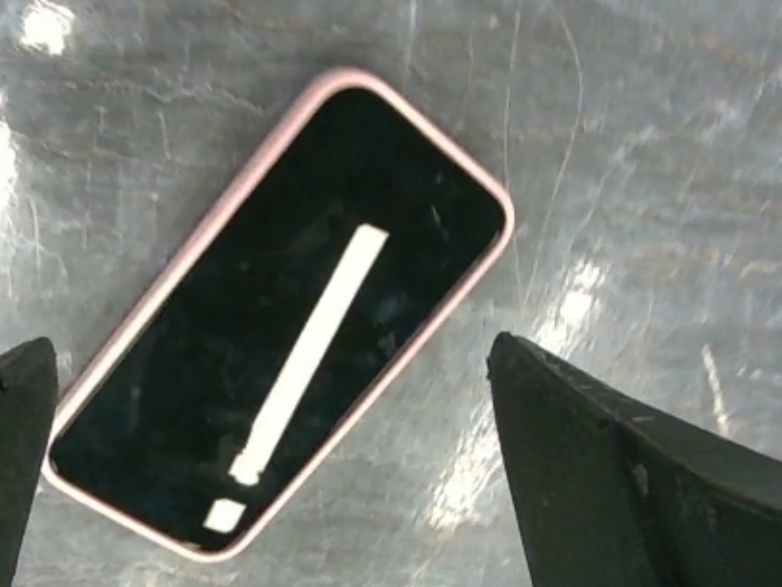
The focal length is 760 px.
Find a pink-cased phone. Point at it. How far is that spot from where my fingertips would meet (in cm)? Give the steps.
Where the fingertips would meet: pixel (272, 356), depth ≈ 14.9 cm
Pink-cased phone: pixel (343, 77), depth ≈ 20.0 cm
Forward = object depth - fingertip depth = 20.0 - 14.9 = 5.1 cm
Right of the fingertips ≈ 1.8 cm
Down from the fingertips ≈ -6.8 cm
Total distance = sqrt(forward^2 + right^2 + down^2) = sqrt(5.1^2 + 1.8^2 + (-6.8)^2) = 8.7 cm
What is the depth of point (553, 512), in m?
0.115
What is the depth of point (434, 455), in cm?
26.0
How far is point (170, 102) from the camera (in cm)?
20.5
